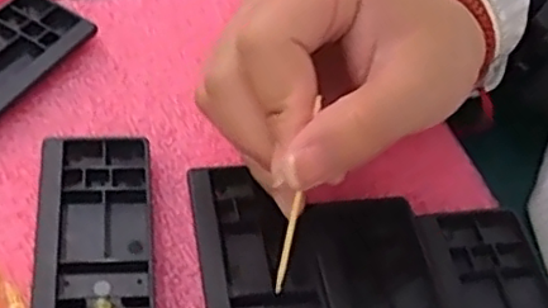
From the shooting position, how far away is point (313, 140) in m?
0.22

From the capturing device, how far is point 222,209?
0.936ft

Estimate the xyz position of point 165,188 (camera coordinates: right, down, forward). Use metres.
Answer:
(-0.044, 0.013, 0.289)

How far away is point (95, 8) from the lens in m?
0.34

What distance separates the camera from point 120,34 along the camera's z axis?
1.100 feet

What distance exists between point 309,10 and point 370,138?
43 millimetres

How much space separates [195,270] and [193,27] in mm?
126

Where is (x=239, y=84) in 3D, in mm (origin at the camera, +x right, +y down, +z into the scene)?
(-11, -22, 234)

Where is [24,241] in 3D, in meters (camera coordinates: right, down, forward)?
(-0.093, 0.032, 0.266)

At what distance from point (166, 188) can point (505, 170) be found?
16.6 centimetres

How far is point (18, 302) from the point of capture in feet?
0.81

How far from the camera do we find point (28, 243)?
0.27m

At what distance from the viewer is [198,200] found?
282 millimetres

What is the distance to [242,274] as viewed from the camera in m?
0.27

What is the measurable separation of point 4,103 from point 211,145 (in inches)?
3.44

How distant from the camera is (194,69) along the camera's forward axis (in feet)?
1.08
